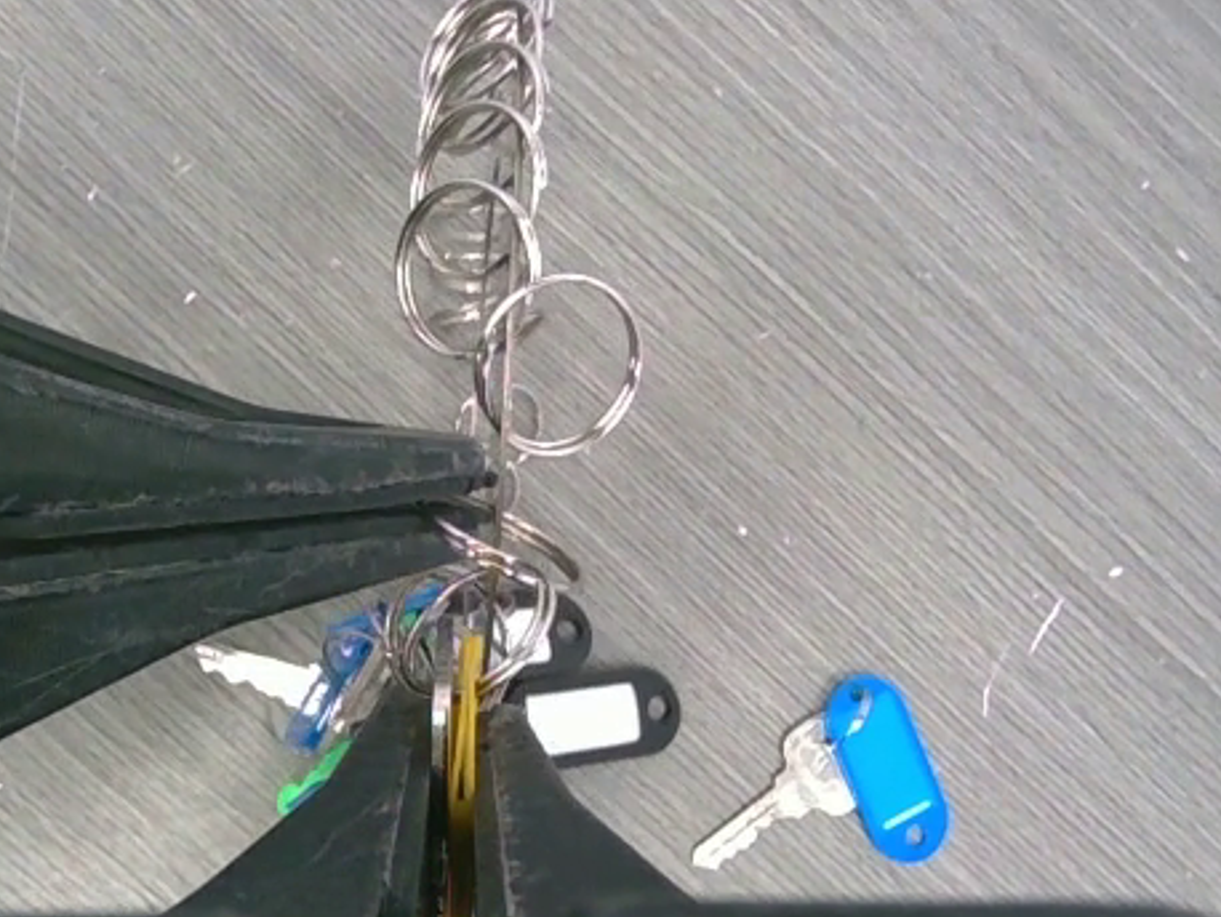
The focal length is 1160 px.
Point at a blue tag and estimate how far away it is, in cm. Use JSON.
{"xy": [870, 726], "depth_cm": 28.7}
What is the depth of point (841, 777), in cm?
28.9
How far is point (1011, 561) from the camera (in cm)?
30.1
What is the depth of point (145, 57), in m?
0.285
